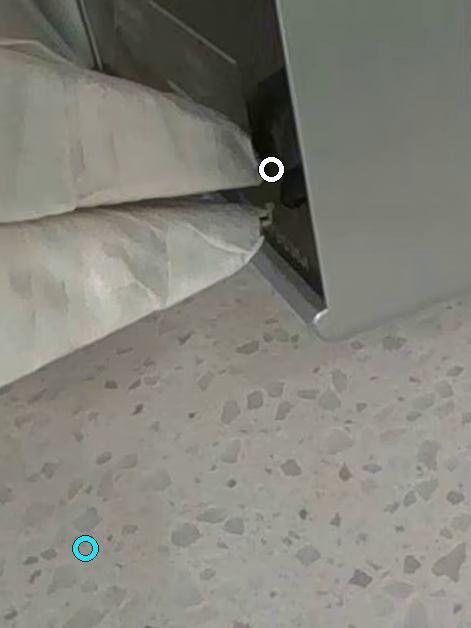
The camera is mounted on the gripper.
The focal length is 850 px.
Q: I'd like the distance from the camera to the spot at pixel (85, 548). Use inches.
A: Around 7 inches.
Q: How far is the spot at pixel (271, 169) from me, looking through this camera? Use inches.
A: Around 5 inches.
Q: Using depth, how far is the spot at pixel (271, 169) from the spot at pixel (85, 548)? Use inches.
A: Around 3 inches.
